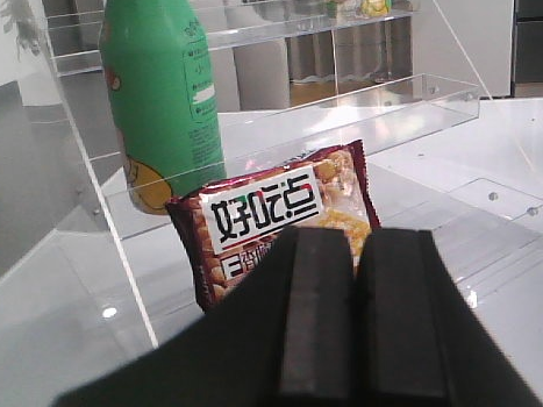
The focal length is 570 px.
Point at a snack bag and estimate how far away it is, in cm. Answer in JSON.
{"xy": [229, 222], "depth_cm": 34.8}
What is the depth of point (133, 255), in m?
0.53
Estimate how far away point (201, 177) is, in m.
0.38
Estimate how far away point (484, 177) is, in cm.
65.2
